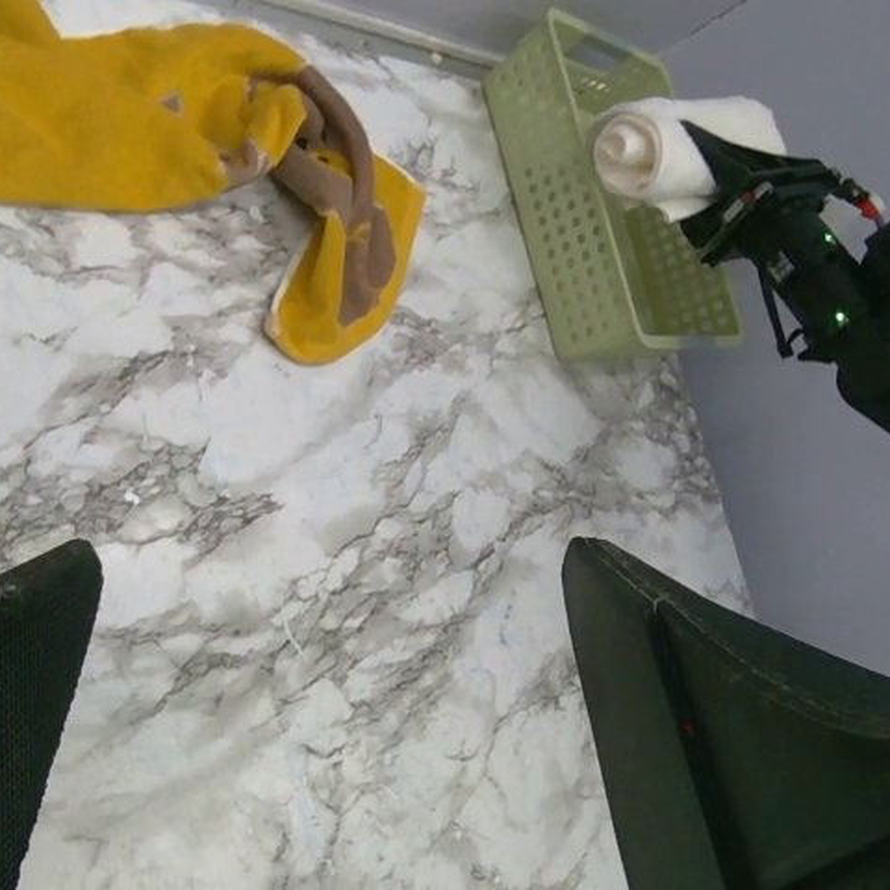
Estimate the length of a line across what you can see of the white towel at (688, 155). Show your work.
Real size ≈ 8.3 cm
Endpoints: (687, 100), (690, 213)
Apparent size = √((690 − 687)² + (213 − 100)²) = 113 px
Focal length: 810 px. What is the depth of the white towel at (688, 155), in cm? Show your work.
Depth = focal length × real size ÷ apparent size = 810 × 8.3 ÷ 113 = 59.5 cm
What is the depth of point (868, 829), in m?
0.061
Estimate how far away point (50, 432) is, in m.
0.384
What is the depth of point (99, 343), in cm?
41.2
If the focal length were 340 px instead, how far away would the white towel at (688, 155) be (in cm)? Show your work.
Depth = focal length × real size ÷ apparent size = 340 × 8.3 ÷ 113 = 25.0 cm
